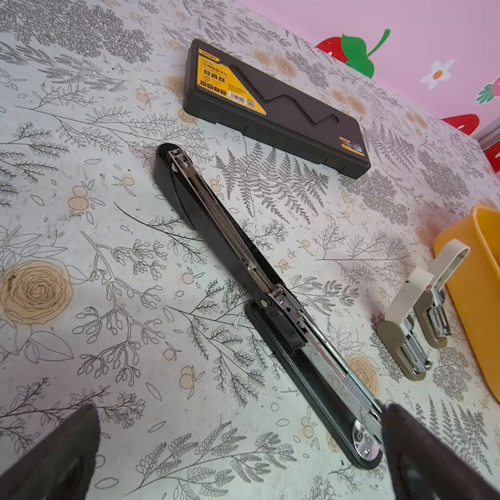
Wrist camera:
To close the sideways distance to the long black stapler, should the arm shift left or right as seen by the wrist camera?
right
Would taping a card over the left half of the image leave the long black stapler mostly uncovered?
yes
